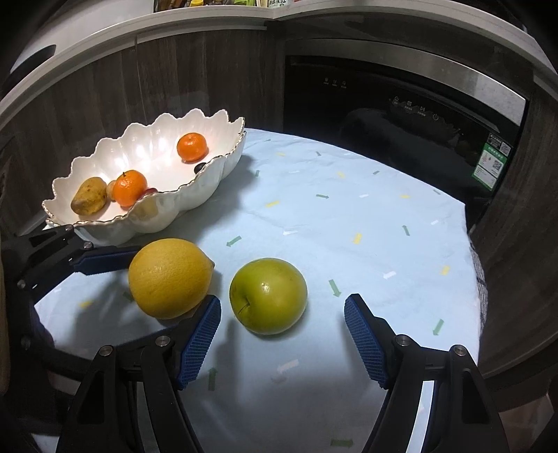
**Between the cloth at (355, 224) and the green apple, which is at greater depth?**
The cloth.

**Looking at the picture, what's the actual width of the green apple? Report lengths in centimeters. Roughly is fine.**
Approximately 5 centimeters.

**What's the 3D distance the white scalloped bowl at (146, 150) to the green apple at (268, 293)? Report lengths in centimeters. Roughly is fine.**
Approximately 34 centimeters.

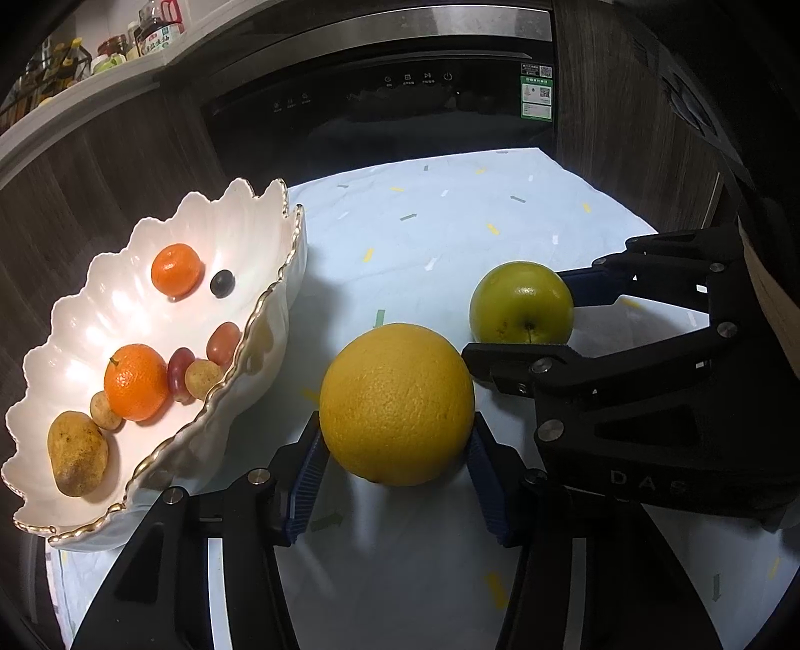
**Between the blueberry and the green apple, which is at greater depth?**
The blueberry.

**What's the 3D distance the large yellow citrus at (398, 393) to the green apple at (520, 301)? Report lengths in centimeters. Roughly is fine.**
Approximately 6 centimeters.

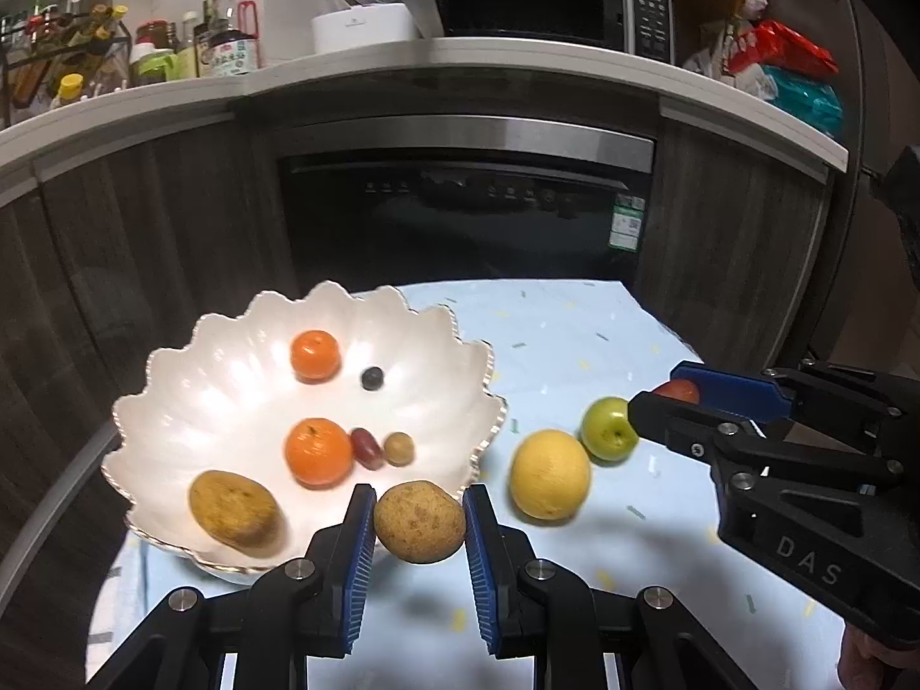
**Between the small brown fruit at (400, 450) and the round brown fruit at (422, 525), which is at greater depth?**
The small brown fruit.

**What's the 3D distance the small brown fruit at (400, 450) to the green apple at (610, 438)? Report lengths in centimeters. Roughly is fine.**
Approximately 15 centimeters.

